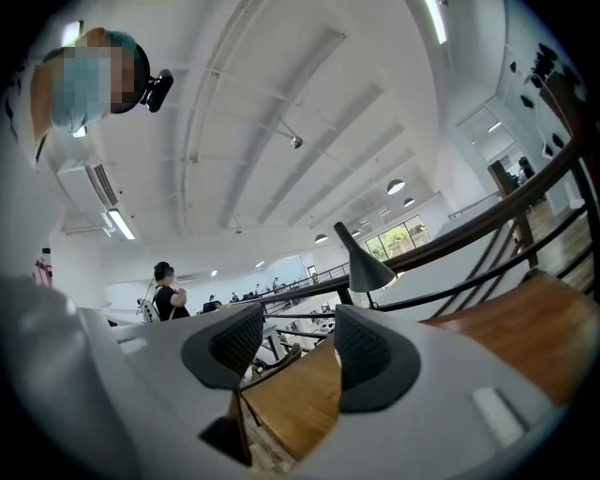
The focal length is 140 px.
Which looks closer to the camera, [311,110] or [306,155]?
[311,110]

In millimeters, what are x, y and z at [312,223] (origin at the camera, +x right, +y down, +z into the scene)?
(843, -660, 7076)

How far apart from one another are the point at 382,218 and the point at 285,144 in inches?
249.52

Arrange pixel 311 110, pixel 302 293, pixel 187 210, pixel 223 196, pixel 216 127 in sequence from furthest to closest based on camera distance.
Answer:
pixel 223 196 > pixel 187 210 > pixel 311 110 > pixel 216 127 > pixel 302 293

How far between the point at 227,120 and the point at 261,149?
3.009ft

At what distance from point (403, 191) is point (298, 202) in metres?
5.46

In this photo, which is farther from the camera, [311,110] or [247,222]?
[247,222]

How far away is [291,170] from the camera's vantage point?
12.711 feet

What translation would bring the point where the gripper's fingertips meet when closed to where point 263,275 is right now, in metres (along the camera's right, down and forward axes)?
(-1.630, 1.920, 6.887)

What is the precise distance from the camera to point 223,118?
1.91 meters

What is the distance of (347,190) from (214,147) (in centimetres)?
490.0

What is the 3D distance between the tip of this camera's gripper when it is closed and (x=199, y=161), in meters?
3.25

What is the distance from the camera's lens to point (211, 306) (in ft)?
7.79

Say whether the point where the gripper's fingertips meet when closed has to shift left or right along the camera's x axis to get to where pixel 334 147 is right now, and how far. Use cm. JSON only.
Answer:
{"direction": "right", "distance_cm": 105.7}

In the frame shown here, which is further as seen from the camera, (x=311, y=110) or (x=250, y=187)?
(x=250, y=187)

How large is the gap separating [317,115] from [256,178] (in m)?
2.22

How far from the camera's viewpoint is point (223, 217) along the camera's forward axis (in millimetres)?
4701

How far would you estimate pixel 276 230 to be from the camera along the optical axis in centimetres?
648.8

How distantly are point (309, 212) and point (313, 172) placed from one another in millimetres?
2130

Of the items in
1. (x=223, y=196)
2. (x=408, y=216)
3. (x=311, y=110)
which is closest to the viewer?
(x=311, y=110)

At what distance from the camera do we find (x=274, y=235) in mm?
6392

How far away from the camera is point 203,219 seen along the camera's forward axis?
4286mm

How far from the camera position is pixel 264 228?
242.58 inches

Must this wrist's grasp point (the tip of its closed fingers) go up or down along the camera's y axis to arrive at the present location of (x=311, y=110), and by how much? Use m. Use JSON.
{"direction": "up", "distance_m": 2.678}

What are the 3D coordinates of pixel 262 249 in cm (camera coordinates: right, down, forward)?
(-142.8, 57.4, 601.5)

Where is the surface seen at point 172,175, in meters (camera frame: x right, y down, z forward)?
(-2.705, -1.330, 2.360)

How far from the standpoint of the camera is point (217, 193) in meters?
3.58
